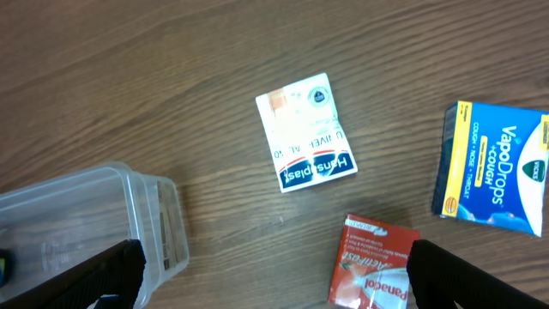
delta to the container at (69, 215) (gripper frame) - Left by 11 in; down by 6 in; forward by 9 in
